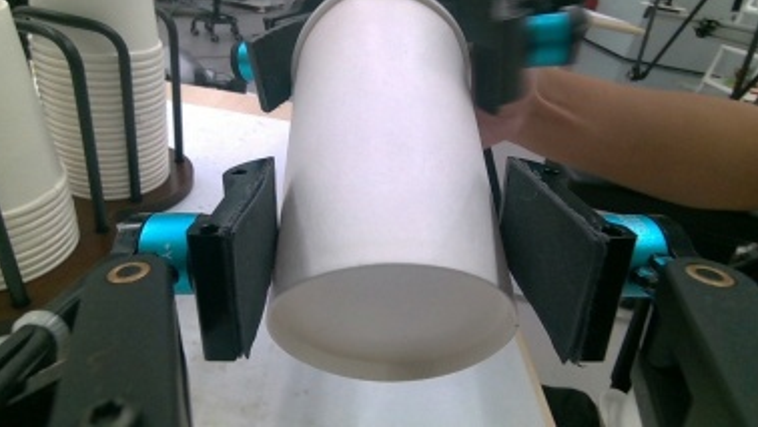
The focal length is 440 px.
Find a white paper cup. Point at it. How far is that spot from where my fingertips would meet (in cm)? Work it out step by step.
Where the fingertips would meet: pixel (390, 210), depth ≈ 11.2 cm
White paper cup: pixel (390, 307), depth ≈ 8.7 cm
Forward = object depth - fingertip depth = 8.7 - 11.2 = -2.5 cm
Right of the fingertips ≈ -0.3 cm
Down from the fingertips ≈ 1.8 cm
Distance = √(forward² + right² + down²) = √((-2.5)² + (-0.3)² + 1.8²) = 3.1 cm
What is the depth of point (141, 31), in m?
0.266
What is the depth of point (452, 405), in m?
0.213
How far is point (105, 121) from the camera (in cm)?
27.0
